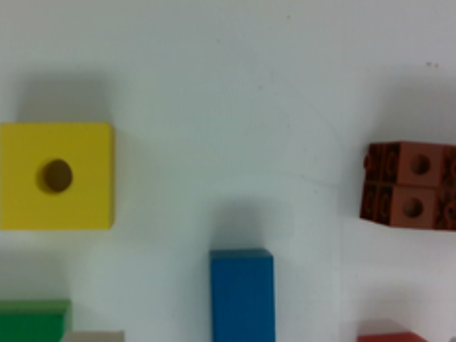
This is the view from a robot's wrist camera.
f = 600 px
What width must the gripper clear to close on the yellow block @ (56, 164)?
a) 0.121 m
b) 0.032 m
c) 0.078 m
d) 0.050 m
d

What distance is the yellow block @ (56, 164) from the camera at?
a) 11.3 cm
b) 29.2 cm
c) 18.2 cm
b

